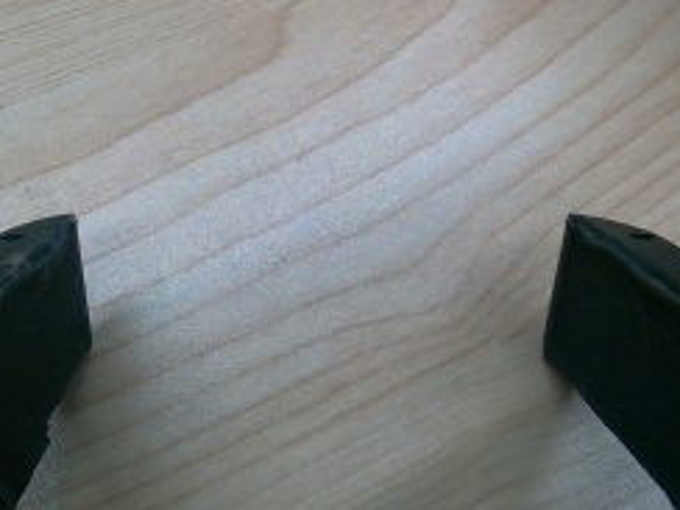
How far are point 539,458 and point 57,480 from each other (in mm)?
74

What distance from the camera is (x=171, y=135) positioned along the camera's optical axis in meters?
0.12

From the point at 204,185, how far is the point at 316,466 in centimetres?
5.4

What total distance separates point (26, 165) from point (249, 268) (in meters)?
0.05

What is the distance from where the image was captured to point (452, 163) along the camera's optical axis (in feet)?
0.39

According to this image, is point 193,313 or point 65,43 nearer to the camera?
point 193,313

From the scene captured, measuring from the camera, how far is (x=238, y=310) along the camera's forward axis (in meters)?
0.10

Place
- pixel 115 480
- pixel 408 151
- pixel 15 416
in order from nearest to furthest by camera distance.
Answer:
pixel 15 416 → pixel 115 480 → pixel 408 151

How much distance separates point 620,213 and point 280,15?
8.0cm

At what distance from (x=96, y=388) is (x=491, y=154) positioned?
0.277 ft

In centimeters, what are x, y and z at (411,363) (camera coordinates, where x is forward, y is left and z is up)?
(10.1, -1.1, -1.8)

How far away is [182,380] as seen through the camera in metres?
0.10

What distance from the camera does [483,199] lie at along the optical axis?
0.12 m

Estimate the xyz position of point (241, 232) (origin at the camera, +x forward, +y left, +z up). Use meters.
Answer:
(0.108, 0.018, 0.004)

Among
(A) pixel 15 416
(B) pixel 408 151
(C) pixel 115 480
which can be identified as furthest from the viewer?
(B) pixel 408 151

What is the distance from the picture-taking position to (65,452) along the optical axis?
0.290 feet

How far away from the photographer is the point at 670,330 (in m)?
0.07

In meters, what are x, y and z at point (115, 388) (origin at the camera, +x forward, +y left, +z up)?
(0.094, 0.036, -0.022)

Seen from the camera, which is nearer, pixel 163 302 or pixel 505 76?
pixel 163 302

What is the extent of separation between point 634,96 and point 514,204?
0.129 ft

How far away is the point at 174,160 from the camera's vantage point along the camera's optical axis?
11.3 centimetres

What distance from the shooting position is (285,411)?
0.10 m

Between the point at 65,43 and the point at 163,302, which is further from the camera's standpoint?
the point at 65,43
